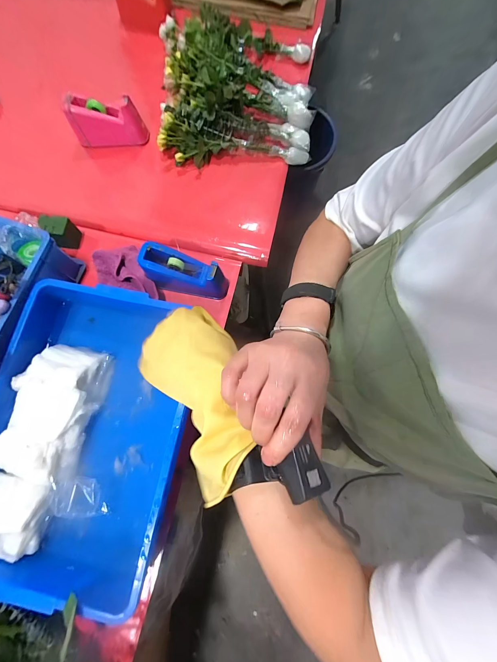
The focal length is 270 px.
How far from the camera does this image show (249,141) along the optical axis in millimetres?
801

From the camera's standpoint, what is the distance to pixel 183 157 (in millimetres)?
810

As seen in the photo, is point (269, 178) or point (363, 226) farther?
point (269, 178)

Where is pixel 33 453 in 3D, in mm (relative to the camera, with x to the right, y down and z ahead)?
(-420, 241, 512)

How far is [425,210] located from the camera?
0.769ft

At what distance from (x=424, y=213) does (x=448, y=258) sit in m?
0.051

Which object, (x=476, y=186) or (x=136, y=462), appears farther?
(x=136, y=462)

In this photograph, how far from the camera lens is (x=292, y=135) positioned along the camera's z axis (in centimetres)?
79.1

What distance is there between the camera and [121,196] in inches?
33.72

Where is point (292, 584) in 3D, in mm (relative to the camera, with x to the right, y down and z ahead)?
(35, 202, 203)

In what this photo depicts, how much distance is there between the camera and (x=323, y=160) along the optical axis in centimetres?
120.7

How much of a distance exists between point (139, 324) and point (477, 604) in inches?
26.77

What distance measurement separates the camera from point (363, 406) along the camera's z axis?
28.4 cm

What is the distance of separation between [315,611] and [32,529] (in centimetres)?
61.0

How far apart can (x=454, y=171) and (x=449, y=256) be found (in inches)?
2.53

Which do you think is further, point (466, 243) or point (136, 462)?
point (136, 462)

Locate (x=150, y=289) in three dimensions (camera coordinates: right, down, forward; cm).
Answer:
(-24.6, -10.0, 67.9)

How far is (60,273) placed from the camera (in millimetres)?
666

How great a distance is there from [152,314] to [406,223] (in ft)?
1.826

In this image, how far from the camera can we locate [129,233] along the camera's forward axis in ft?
2.542

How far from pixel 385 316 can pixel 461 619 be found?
0.712 ft

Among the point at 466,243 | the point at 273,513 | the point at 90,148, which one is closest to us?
the point at 466,243

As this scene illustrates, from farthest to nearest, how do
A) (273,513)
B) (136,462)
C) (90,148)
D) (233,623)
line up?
(233,623)
(90,148)
(136,462)
(273,513)
